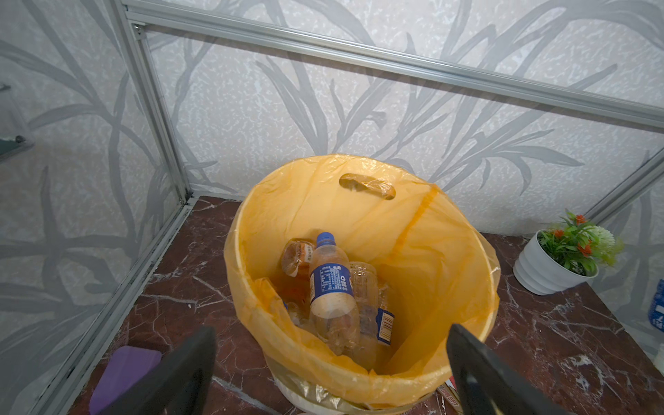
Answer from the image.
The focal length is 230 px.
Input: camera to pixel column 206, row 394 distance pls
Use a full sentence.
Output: From the viewpoint of this photo, pixel column 206, row 394 is 88mm away.
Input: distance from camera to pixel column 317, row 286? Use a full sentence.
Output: From where the picture was taken, pixel column 317, row 286 is about 295mm away.
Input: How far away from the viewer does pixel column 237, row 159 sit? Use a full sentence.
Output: The distance from the camera to pixel column 237, row 159 comes out to 618mm.
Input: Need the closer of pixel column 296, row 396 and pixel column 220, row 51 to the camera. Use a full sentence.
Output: Comparing pixel column 296, row 396 and pixel column 220, row 51, the smaller distance from the camera belongs to pixel column 296, row 396.
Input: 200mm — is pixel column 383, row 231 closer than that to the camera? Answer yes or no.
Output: No
